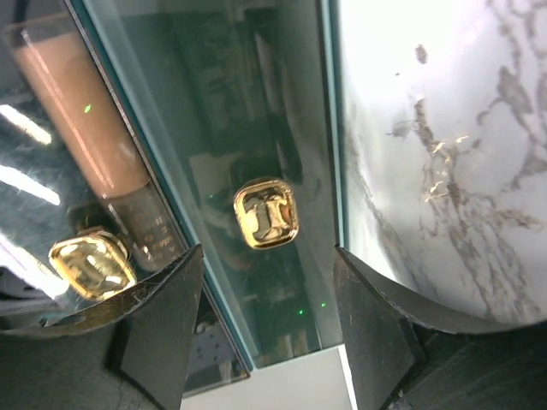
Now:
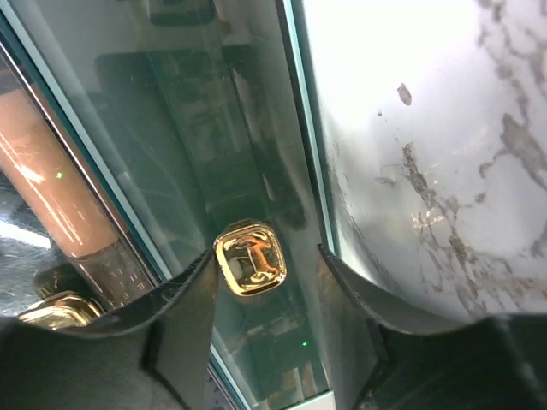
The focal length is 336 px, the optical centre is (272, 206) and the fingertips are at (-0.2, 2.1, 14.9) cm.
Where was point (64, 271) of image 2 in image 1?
[95, 209]
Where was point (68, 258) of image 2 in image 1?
[98, 198]
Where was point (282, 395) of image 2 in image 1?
[275, 355]
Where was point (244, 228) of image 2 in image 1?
[263, 184]
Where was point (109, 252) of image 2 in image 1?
[138, 196]
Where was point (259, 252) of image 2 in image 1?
[275, 208]
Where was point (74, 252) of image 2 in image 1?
[104, 192]
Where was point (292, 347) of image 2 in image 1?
[288, 314]
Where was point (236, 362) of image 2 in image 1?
[243, 314]
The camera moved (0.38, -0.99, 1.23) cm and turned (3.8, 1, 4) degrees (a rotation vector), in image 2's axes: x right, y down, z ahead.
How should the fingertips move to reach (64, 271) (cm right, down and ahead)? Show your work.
In image 1: (95, 209)
Lens distortion: small
Without the rotation = (95, 209) rotated by (-3.8, -1, -4) degrees = (88, 244)
Disparity in y = 244 - 271 = -27 px
Pixels from centre = 244 - 206 = 38 px
Depth = (focal length · move down - pixels from centre · move ahead) / disparity = (336 · (-0.99) - 38 · 1.23) / (-27) = (-332.64 - 46.74) / (-27) = -379.38 / (-27) = 14.1 cm
Right of the camera = (x - centre x) · depth / focal length = (64 - 272) · 14.1 / 336 = -8.7 cm
Down from the camera = (y - centre y) · depth / focal length = (271 - 206) · 14.1 / 336 = 2.7 cm
From the fingertips = (right, down, depth) - fingertips = (-8.7, 2.7, 14.1) - (-0.2, 2.1, 14.9) = (-8.5, 0.6, -0.8) cm
Would the fingertips close on that exact spot? no
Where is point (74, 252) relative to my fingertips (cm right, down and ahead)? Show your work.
In image 1: (104, 192)
Lens distortion: small
Without the rotation = (104, 192) rotated by (-3.8, -1, -4) degrees = (97, 226)
Disparity in y = 226 - 252 = -26 px
Pixels from centre = 226 - 206 = 20 px
Depth = (focal length · move down - pixels from centre · move ahead) / disparity = (336 · (-0.99) - 20 · 1.23) / (-26) = (-332.64 - 24.6) / (-26) = -357.24 / (-26) = 13.7 cm
Right of the camera = (x - centre x) · depth / focal length = (74 - 272) · 13.7 / 336 = -8.1 cm
Down from the camera = (y - centre y) · depth / focal length = (252 - 206) · 13.7 / 336 = 1.9 cm
From the fingertips = (right, down, depth) - fingertips = (-8.1, 1.9, 13.7) - (-0.2, 2.1, 14.9) = (-7.9, -0.2, -1.2) cm
Would the fingertips close on that exact spot? no
